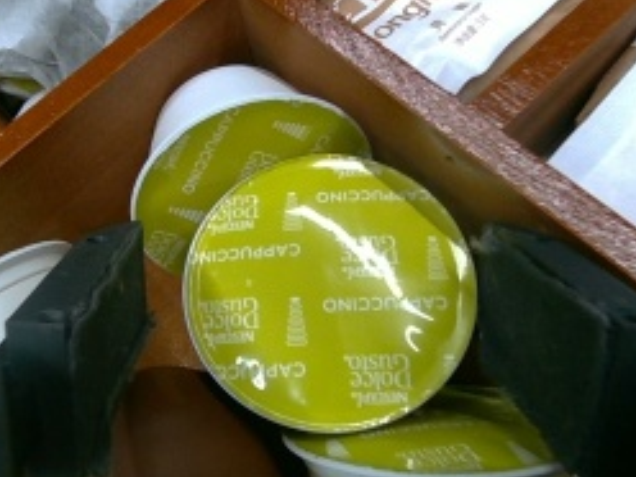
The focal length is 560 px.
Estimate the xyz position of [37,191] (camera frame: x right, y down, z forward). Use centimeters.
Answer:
(-6.0, -1.0, 11.2)

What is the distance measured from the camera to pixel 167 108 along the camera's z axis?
0.387ft

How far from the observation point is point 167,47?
0.113 meters

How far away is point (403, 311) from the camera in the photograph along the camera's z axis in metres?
0.099

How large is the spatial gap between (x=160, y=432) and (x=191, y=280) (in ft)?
0.079

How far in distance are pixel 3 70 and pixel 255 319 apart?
0.256 feet

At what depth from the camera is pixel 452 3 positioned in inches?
4.96

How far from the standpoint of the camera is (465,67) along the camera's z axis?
118 mm

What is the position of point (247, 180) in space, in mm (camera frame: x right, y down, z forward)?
(-14, -11, 110)

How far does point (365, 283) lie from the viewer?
0.101 metres

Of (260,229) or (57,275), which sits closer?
(57,275)

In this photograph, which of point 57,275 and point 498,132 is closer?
point 57,275

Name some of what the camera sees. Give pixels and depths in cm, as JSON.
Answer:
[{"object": "round green-lidded coffee capsule", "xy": [329, 291], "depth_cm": 10.0}]

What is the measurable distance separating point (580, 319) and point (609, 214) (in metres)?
0.032

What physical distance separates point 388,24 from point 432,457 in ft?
0.299

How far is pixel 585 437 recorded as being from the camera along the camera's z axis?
6.6 centimetres

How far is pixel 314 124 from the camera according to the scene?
10.9cm

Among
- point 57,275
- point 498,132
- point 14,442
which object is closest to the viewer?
point 14,442
